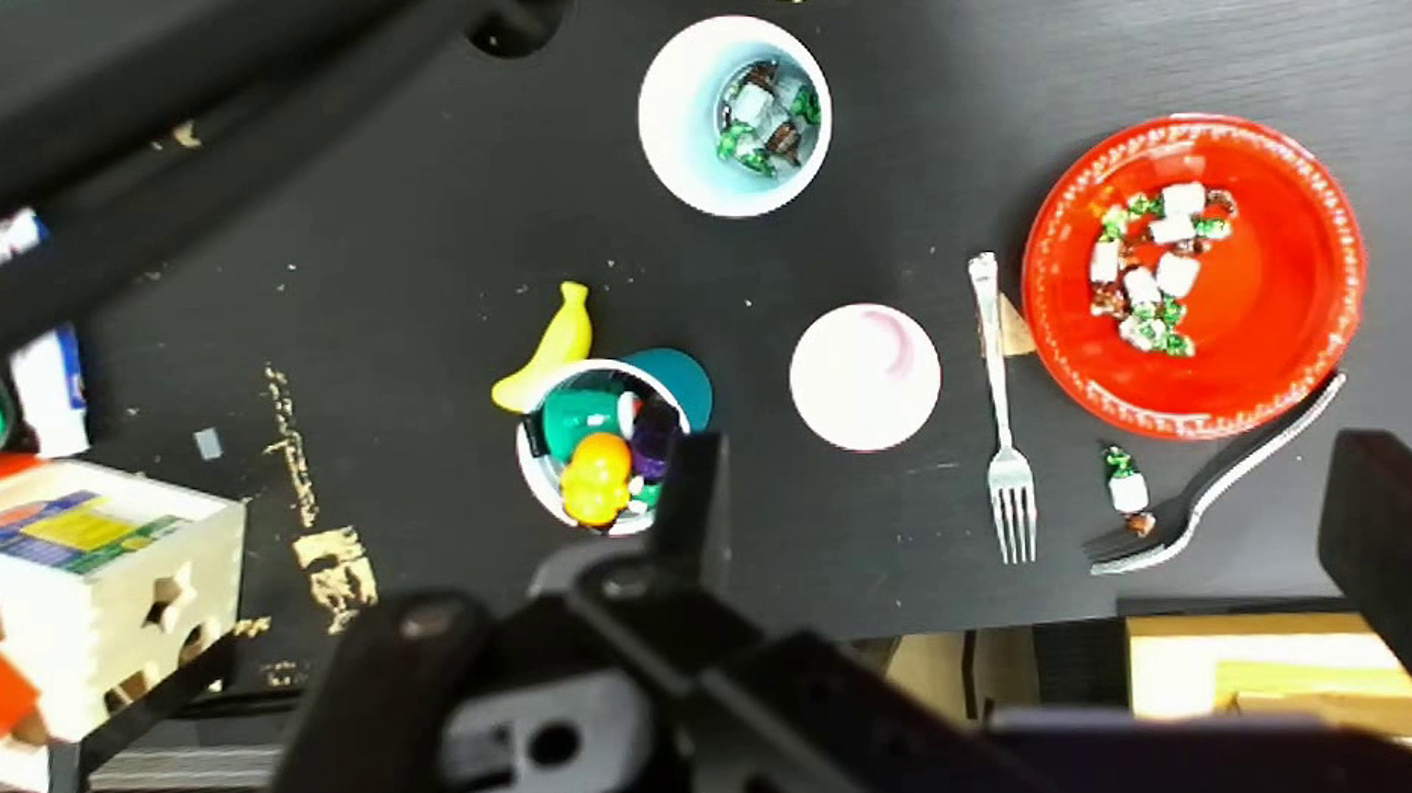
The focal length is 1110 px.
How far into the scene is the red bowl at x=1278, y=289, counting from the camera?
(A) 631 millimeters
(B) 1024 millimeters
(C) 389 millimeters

A

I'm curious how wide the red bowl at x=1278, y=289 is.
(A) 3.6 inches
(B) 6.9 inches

B

